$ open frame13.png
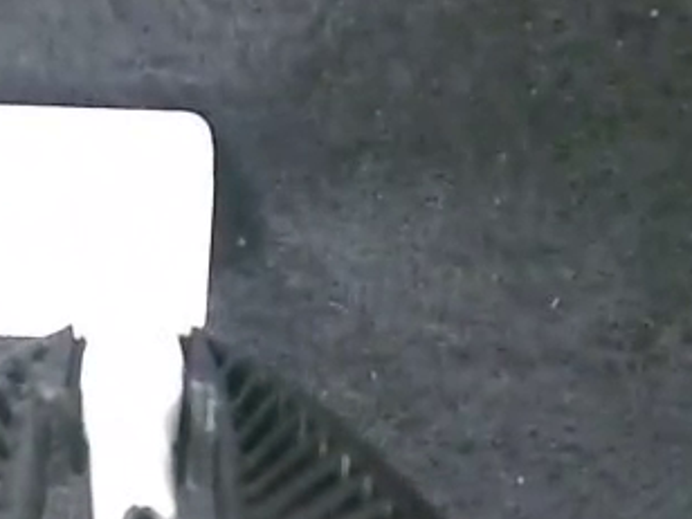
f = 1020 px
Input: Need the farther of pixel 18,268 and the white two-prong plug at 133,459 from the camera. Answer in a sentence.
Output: Of pixel 18,268 and the white two-prong plug at 133,459, the more distant from the viewpoint is pixel 18,268.
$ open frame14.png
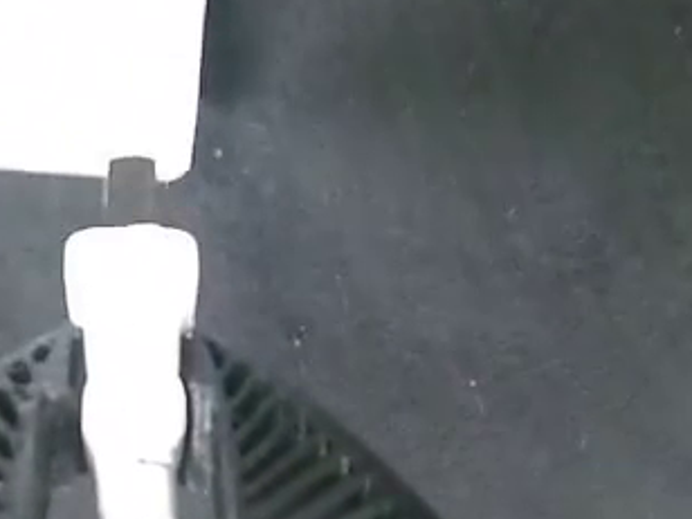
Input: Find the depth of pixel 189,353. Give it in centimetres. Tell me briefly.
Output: The distance between the lens and pixel 189,353 is 12.8 centimetres.
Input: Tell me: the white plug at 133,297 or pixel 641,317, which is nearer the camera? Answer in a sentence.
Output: For the white plug at 133,297 versus pixel 641,317, closer to the camera is the white plug at 133,297.
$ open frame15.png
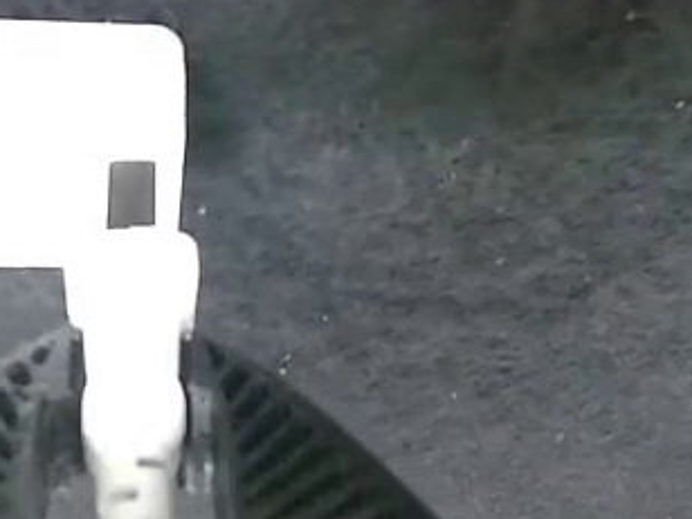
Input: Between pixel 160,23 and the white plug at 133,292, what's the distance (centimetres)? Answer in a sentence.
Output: The Euclidean distance from pixel 160,23 to the white plug at 133,292 measures 3.7 centimetres.
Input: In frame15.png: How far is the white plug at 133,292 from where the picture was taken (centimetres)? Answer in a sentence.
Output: Looking through the camera, the white plug at 133,292 is about 11.9 centimetres away.
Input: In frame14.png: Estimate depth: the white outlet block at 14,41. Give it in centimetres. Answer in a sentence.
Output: From where the picture was taken, the white outlet block at 14,41 is about 13.2 centimetres away.
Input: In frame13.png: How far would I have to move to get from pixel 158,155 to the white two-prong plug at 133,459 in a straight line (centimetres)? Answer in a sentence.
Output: The distance of pixel 158,155 from the white two-prong plug at 133,459 is about 4.2 centimetres.
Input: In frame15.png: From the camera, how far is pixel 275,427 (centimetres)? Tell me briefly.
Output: The distance between the lens and pixel 275,427 is 11.3 centimetres.
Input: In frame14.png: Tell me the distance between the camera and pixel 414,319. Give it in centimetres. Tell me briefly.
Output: The distance from the camera to pixel 414,319 is 18.5 centimetres.
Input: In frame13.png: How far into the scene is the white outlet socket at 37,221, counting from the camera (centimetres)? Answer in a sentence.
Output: Relative to the camera, the white outlet socket at 37,221 sits at a depth of 13.7 centimetres.
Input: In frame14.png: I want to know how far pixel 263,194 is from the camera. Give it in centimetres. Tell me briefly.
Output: The picture puts pixel 263,194 at a depth of 16.8 centimetres.
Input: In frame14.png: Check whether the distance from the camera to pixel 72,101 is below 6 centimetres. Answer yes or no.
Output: no
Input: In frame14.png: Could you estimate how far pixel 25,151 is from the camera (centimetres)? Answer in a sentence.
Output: The estimated depth of pixel 25,151 from the camera is 13.9 centimetres.
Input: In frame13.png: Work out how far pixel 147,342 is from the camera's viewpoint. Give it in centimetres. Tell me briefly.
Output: The depth of pixel 147,342 is 12.5 centimetres.
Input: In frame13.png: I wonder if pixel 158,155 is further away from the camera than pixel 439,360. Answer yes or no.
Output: no
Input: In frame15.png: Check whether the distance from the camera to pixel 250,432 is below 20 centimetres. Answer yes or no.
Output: yes
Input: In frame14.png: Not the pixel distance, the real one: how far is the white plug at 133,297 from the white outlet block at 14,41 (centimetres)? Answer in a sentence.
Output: The real-world distance between the white plug at 133,297 and the white outlet block at 14,41 is approximately 4.1 centimetres.
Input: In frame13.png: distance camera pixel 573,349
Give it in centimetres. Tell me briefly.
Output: The picture puts pixel 573,349 at a depth of 17.3 centimetres.
